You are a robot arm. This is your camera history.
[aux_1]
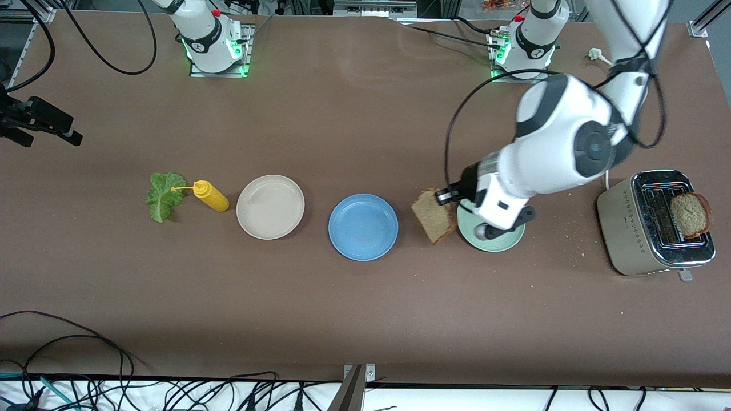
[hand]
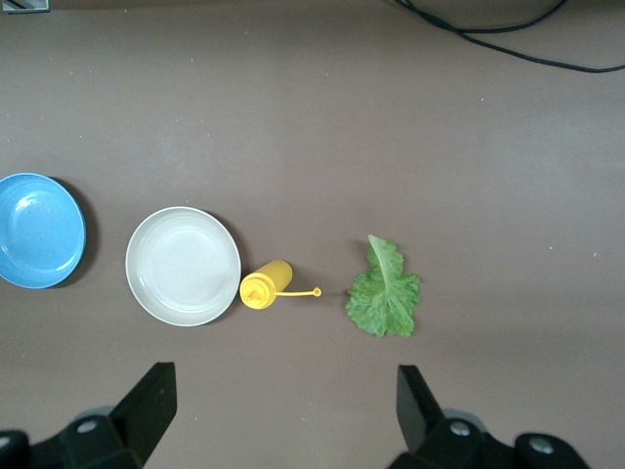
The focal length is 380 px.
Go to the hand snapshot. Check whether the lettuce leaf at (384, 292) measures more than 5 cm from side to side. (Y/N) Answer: Y
